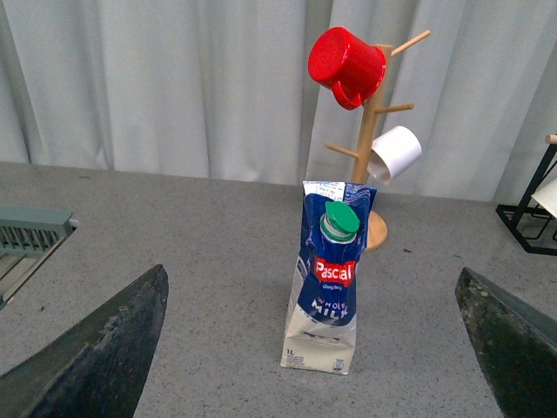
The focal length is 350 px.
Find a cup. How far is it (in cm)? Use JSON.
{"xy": [345, 64], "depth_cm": 39.0}
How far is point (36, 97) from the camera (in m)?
0.648
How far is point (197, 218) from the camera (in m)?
0.603
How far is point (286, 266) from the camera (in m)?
0.513
